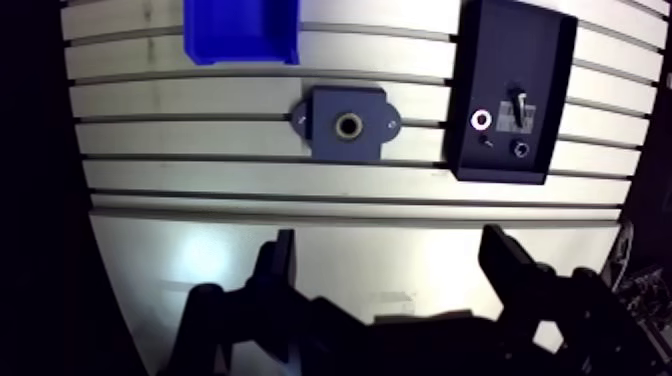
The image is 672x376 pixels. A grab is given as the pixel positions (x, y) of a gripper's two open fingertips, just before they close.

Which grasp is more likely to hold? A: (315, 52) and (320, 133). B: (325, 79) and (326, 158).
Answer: B

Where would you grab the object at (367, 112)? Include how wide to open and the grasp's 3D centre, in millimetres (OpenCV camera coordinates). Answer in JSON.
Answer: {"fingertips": [[307, 155], [385, 140]], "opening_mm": 89, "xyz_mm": [27, -49, 425]}

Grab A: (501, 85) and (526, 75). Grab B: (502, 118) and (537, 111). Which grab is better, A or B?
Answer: B

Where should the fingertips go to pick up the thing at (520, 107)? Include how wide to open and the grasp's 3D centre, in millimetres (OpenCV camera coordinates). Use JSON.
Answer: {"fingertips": [[507, 118], [533, 109]], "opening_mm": 37, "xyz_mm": [232, -91, 399]}

